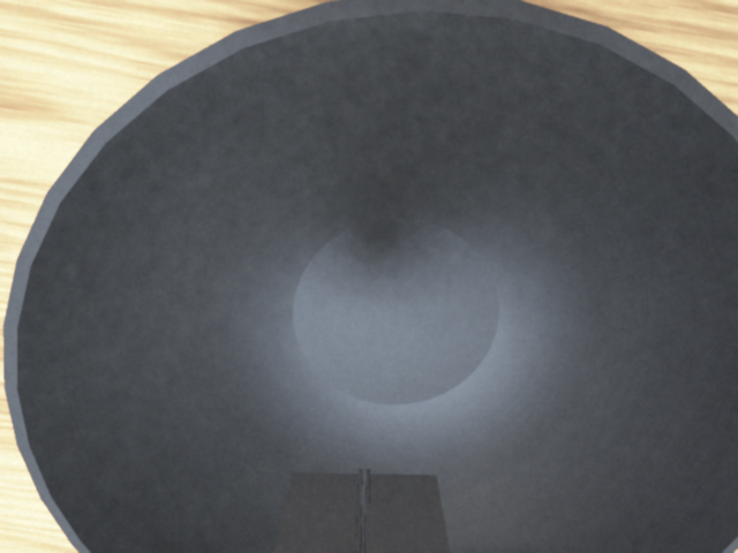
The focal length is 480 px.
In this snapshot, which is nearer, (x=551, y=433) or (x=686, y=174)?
(x=686, y=174)

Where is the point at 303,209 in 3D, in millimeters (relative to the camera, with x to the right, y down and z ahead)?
(-22, -23, 162)

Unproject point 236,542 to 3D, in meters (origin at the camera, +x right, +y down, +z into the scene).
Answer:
(-0.045, 0.091, 0.166)

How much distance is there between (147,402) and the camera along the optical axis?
15.4 cm

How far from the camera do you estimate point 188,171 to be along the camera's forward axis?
4.96 inches

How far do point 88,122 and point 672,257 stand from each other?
0.185 metres

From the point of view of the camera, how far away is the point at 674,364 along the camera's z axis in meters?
0.147

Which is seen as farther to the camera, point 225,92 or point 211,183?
point 211,183

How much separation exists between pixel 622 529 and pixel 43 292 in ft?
0.587

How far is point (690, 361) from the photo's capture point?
14.3 centimetres

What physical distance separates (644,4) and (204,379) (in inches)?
7.35

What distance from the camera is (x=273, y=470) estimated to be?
0.182m

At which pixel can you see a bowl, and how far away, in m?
(391,288), 0.177 m

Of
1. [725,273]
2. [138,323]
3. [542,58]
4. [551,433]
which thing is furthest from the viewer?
[551,433]

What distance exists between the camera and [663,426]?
0.152 meters

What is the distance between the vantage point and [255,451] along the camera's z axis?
0.181 metres

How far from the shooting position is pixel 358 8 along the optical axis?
0.084 meters

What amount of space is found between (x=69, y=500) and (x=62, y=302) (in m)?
0.054
